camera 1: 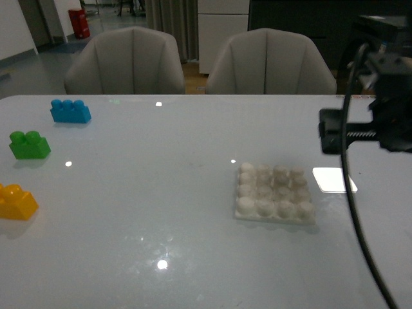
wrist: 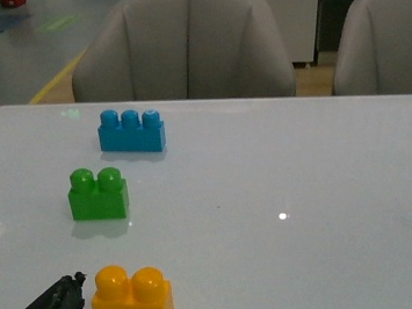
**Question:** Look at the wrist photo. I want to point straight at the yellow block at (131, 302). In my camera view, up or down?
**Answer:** Down

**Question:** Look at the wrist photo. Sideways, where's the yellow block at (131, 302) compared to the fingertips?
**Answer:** Left by 7.9 cm

